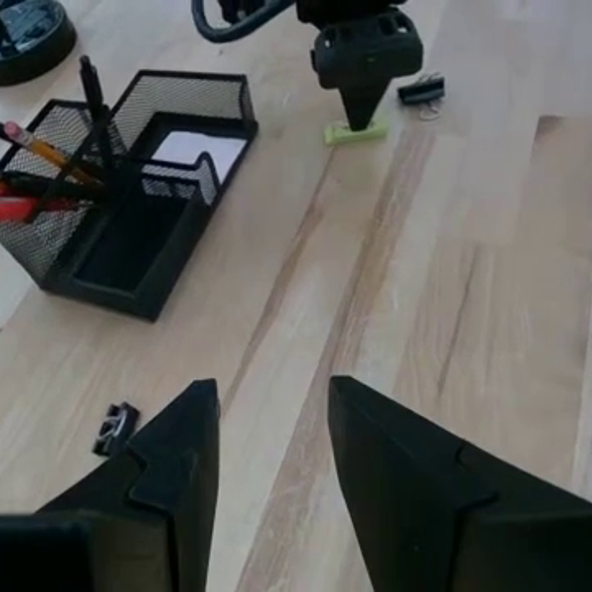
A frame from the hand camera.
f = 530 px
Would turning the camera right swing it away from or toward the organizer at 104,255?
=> away from
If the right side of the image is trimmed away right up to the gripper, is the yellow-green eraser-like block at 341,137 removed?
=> yes
